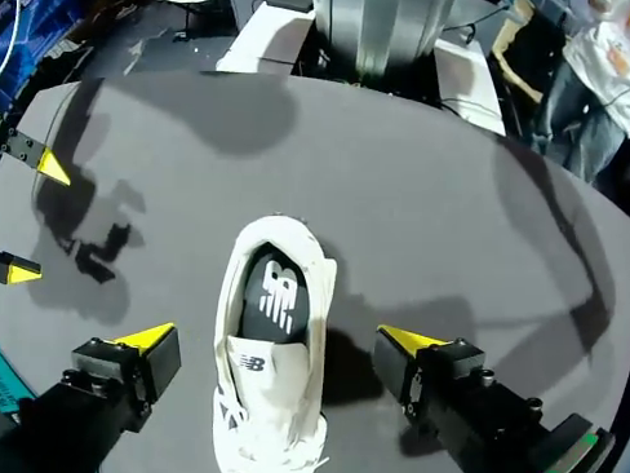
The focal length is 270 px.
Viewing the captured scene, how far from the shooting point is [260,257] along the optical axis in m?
0.24

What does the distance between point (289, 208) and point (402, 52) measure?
1.776 feet

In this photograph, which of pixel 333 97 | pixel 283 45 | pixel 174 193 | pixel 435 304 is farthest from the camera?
pixel 283 45

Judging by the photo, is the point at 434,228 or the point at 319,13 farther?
the point at 319,13

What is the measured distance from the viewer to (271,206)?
0.964 ft

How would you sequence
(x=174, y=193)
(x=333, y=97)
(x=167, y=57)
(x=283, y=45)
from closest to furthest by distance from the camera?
1. (x=174, y=193)
2. (x=333, y=97)
3. (x=283, y=45)
4. (x=167, y=57)

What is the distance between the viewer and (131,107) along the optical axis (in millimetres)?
334

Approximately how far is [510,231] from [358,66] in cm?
53.8

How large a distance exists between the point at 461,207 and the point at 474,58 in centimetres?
76.7

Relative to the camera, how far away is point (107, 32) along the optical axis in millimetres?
1505

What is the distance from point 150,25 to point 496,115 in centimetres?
253.5

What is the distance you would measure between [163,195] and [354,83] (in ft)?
1.96

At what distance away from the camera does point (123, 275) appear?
0.884ft

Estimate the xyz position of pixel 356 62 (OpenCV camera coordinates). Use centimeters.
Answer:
(11.5, -43.4, 58.4)

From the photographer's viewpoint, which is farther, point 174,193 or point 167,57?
point 167,57

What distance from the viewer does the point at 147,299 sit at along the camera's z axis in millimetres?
264

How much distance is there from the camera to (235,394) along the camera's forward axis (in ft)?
0.54

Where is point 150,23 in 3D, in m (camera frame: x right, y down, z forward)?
(-1.355, -1.835, 1.481)

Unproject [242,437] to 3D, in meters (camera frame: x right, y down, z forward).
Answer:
(-0.052, 0.157, 0.165)

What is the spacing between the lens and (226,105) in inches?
12.97

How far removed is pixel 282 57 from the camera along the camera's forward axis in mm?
627

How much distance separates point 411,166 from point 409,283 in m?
0.14
